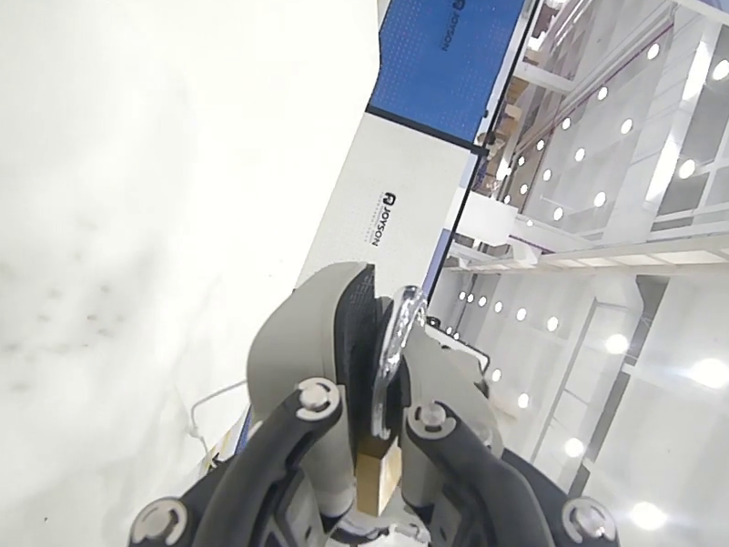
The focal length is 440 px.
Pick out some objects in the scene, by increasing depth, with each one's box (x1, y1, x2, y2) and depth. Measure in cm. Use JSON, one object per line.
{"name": "ceiling light", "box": [682, 42, 712, 101], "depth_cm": 427.9}
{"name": "ceiling light", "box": [630, 502, 668, 531], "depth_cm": 441.0}

